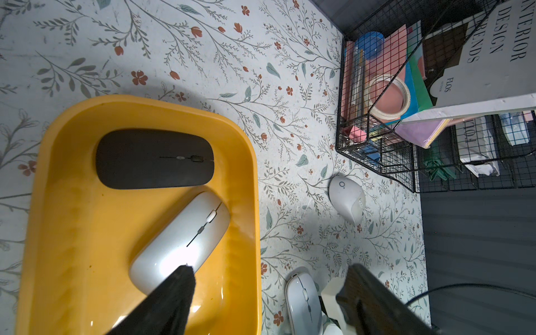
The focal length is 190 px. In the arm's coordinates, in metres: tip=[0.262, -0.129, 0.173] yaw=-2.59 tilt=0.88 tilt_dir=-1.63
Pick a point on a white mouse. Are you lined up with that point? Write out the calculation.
White mouse: at (300, 292)
Spot straight below the gripper: (199, 241)
Gap right in the picture ≈ 0.155 m
Gap up in the picture ≈ -0.081 m
Picture right, in the arm's axes = (cos(yaw), sin(yaw)) = (cos(-2.59), sin(-2.59)) = (-0.852, -0.524)
Picture up, in the arm's axes = (-sin(yaw), cos(yaw)) = (0.524, -0.852)
Move = gap right × picture right + gap up × picture up = 0.155 × (-0.852, -0.524) + (-0.081) × (0.524, -0.852) = (-0.175, -0.012) m
New position = tip + move = (0.262, -0.129) + (-0.175, -0.012) = (0.087, -0.141) m
Length of the move = √((-0.175)² + (-0.012)²) = 0.175 m
Lined up (within 0.02 m)? 0.175 ≥ 0.02, so no
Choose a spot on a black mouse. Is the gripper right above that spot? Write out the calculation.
Black mouse: at (144, 158)
Spot straight below the gripper: (199, 241)
Gap right in the picture ≈ -0.058 m
Gap up in the picture ≈ 0.077 m
Picture right, in the arm's axes = (cos(yaw), sin(yaw)) = (cos(-2.59), sin(-2.59)) = (-0.852, -0.524)
Picture up, in the arm's axes = (-sin(yaw), cos(yaw)) = (0.524, -0.852)
Move = gap right × picture right + gap up × picture up = -0.058 × (-0.852, -0.524) + 0.077 × (0.524, -0.852) = (0.090, -0.035) m
New position = tip + move = (0.262, -0.129) + (0.090, -0.035) = (0.352, -0.164) m
Length of the move = √(0.090² + (-0.035)²) = 0.097 m
Lined up (within 0.02 m)? 0.097 ≥ 0.02, so no
